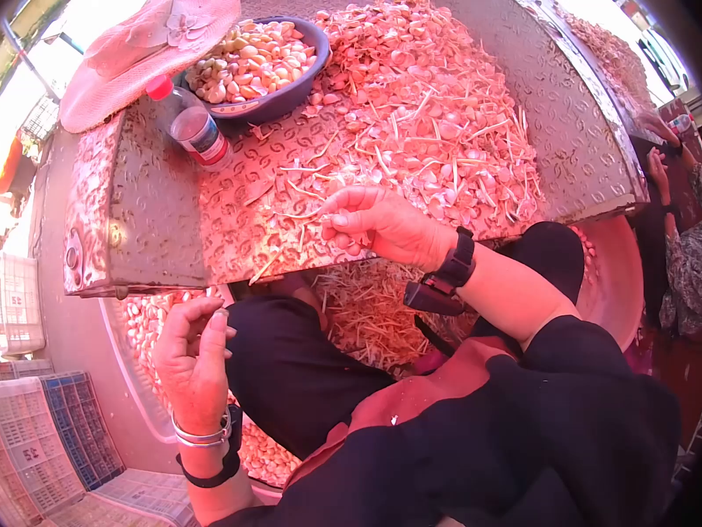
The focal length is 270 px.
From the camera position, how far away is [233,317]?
1.074 ft

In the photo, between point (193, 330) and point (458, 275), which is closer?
point (193, 330)

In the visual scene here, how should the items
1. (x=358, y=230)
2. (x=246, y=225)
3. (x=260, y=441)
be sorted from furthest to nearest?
(x=260, y=441), (x=246, y=225), (x=358, y=230)

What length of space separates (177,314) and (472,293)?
11.63 inches

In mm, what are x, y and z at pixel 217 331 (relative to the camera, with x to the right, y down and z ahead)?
(-109, 55, 198)

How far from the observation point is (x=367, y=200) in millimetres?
291

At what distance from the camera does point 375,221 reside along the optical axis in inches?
10.65

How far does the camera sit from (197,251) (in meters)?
0.392

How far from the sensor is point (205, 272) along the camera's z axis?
1.327 feet

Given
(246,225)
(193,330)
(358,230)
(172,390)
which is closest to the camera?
(172,390)

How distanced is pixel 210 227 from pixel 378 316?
470mm

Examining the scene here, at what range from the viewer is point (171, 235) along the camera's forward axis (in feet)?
1.046

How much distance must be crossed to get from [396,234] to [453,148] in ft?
0.825

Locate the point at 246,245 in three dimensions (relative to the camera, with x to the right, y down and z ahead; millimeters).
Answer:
(-167, -31, 413)

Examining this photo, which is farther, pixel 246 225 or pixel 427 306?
pixel 246 225

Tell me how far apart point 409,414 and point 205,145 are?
1.509ft

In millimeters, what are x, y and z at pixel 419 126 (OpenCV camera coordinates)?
(120, -232, 409)

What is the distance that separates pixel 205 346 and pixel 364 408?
0.653 feet

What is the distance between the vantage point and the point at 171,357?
0.537ft

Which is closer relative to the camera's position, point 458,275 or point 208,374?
point 208,374

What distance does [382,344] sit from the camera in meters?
0.711

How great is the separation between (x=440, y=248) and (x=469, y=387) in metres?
0.160

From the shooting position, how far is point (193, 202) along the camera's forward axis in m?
0.398
